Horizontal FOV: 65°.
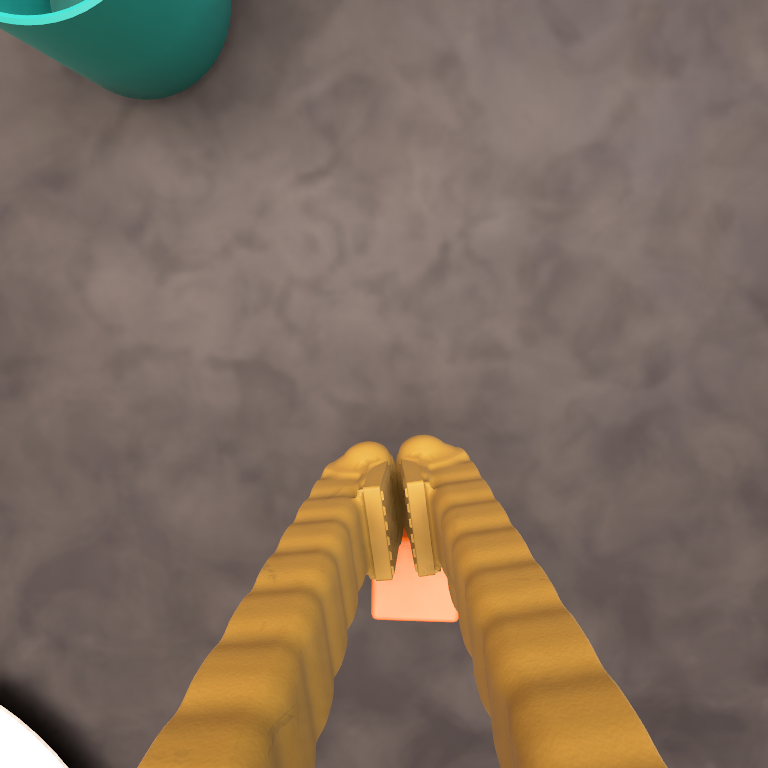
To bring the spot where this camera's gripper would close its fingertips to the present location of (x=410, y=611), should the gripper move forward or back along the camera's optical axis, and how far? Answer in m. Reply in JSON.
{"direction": "forward", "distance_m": 0.041}

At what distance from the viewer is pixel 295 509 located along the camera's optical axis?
30.7 centimetres

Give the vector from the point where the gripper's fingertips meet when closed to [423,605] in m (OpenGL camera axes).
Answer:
(0.012, -0.057, -0.040)

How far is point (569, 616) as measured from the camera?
0.111 meters

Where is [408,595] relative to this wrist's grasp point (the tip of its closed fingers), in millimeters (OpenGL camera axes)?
(5, -52, -40)

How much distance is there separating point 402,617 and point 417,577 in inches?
0.80

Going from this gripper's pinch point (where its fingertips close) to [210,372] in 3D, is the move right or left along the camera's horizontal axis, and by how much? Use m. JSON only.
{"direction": "left", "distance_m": 0.091}

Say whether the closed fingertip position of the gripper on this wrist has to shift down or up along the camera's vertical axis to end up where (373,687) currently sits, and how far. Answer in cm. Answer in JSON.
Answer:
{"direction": "down", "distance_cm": 11.9}

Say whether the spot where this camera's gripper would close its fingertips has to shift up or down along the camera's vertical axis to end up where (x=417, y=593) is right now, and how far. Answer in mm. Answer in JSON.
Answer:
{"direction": "down", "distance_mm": 51}

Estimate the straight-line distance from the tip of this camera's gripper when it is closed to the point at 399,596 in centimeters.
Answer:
6.6

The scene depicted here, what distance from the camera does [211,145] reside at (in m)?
0.279

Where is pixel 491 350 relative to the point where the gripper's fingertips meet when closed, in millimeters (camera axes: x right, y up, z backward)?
(46, 58, -61)

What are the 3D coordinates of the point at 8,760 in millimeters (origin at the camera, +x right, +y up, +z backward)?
(-198, -199, -320)

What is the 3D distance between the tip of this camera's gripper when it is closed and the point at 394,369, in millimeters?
80

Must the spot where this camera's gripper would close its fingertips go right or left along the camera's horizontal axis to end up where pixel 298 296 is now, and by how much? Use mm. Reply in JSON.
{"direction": "left", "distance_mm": 47}

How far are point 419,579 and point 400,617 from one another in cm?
2.0

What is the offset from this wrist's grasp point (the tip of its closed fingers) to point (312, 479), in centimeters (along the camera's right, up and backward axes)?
(-4.2, -0.6, -7.4)

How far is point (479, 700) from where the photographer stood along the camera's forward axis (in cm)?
32.1

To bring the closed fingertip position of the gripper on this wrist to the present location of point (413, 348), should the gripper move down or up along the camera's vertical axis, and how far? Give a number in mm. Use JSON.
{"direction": "up", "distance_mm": 59}

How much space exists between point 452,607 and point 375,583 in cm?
3.6
